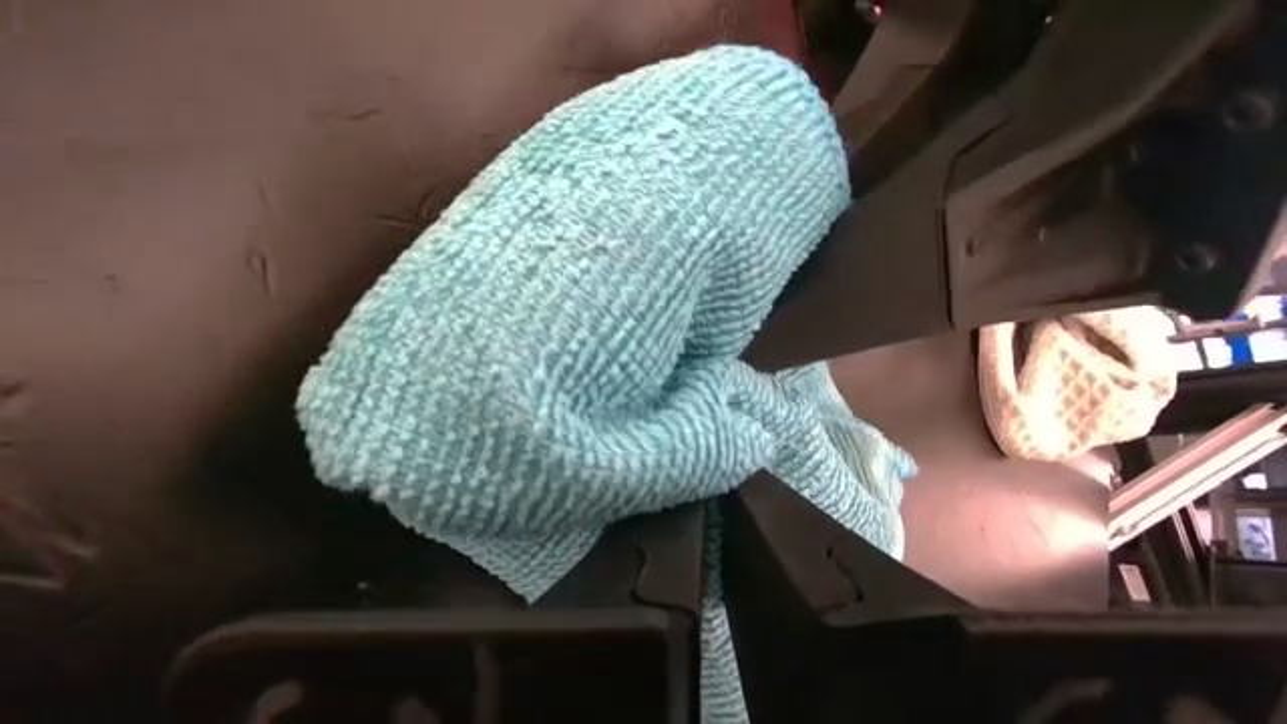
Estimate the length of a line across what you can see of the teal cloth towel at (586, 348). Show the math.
Real size: about 6.8 cm
Opposite edges: (299, 410), (769, 309)
Size in the image = sqrt((769 - 299)^2 + (410 - 309)^2) = 481 px
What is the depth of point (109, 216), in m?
0.086
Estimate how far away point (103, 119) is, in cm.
8.7
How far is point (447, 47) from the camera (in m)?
0.127
